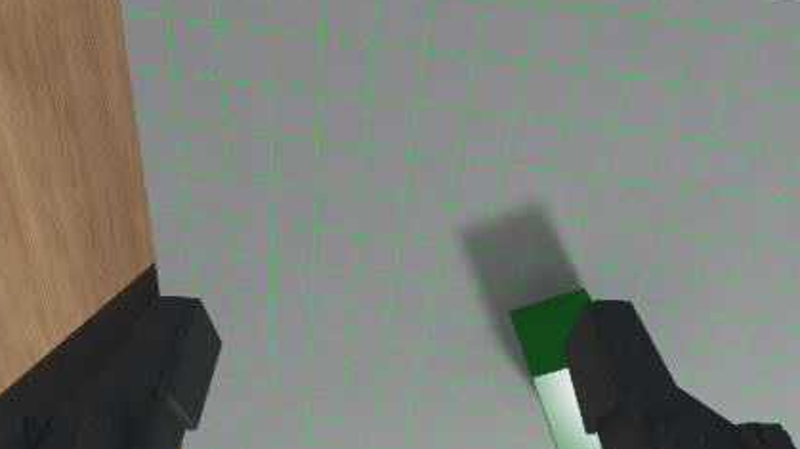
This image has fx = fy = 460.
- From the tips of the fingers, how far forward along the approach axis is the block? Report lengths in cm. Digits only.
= 3
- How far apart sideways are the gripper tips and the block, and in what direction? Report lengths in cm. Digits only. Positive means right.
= 7
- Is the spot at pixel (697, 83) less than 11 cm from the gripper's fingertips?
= no
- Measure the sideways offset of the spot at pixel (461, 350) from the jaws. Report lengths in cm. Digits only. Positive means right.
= 4
